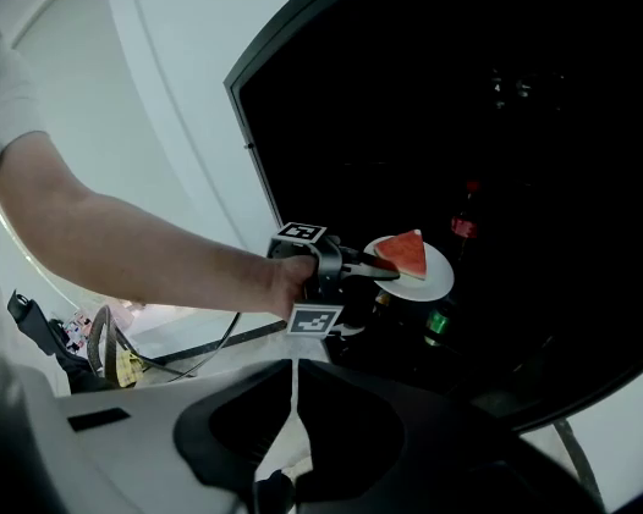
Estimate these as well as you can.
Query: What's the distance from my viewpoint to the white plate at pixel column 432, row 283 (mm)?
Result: Depth: 272 millimetres.
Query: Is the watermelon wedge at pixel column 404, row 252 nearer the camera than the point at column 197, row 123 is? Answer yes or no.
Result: Yes
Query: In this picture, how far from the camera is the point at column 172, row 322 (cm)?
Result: Around 77.3 centimetres.
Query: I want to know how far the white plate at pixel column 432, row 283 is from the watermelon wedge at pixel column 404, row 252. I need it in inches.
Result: The distance is about 2.7 inches.
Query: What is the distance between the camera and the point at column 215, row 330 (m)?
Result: It's 0.873 metres away.
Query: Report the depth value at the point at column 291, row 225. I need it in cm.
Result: That's 27.6 centimetres.
